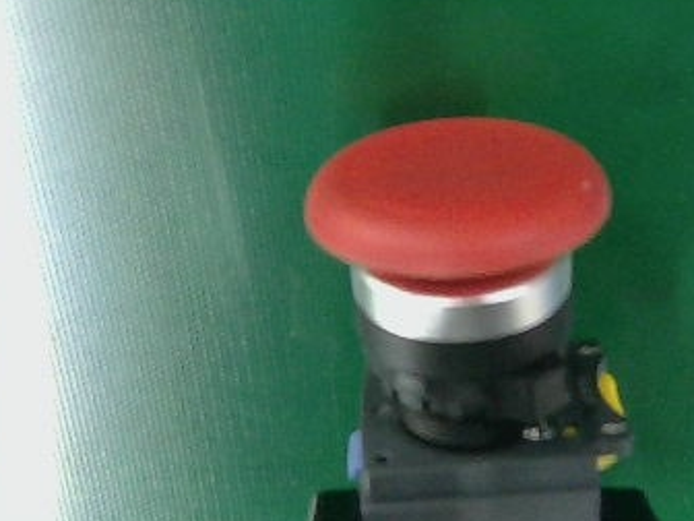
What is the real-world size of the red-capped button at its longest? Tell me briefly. Judging from the image, the red-capped button is about 3.9 cm long.
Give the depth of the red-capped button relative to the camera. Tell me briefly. The z-distance from the camera to the red-capped button is 12.2 cm.
